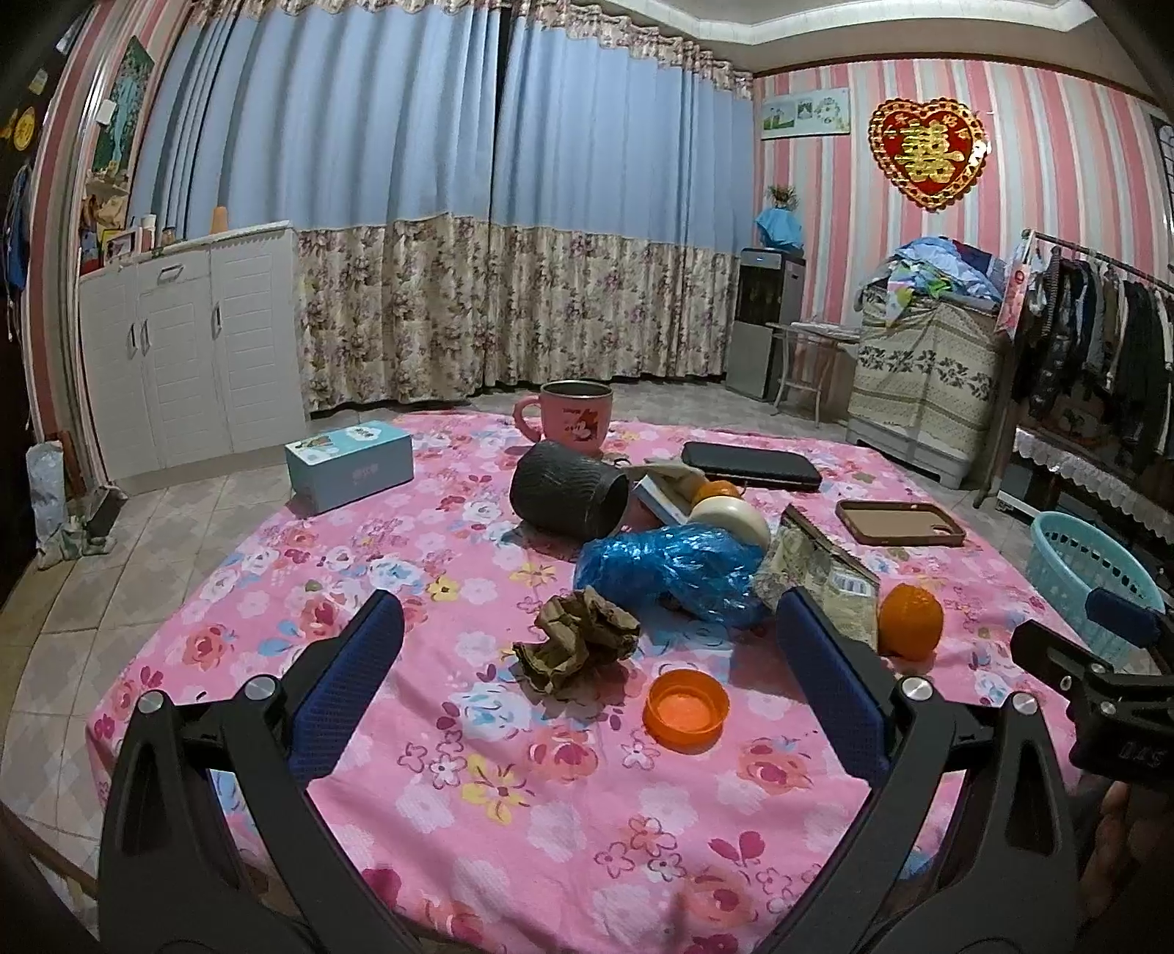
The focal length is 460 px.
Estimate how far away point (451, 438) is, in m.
0.52
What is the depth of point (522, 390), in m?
2.60
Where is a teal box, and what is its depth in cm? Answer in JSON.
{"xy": [336, 468], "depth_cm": 34.3}
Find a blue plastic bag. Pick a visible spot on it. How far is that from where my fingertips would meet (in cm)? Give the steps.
Where the fingertips would meet: pixel (586, 585), depth ≈ 13.1 cm
Blue plastic bag: pixel (695, 564), depth ≈ 24.4 cm
Forward = object depth − fingertip depth = 24.4 − 13.1 = 11.3 cm
Right of the fingertips ≈ 6.0 cm
Down from the fingertips ≈ 1.9 cm
Distance = √(forward² + right² + down²) = √(11.3² + 6.0² + 1.9²) = 12.9 cm
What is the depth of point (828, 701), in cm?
7.4
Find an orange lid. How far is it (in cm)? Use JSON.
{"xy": [687, 707], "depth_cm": 19.5}
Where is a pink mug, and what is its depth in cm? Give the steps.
Pixel: (577, 409)
Opposite edges: (519, 400), (609, 422)
Apparent size = √((609 − 519)² + (422 − 400)²) = 93 px
Real size ≈ 10.1 cm
Distance = focal length × real size ÷ apparent size = 460 × 10.1 ÷ 93 = 50.0 cm
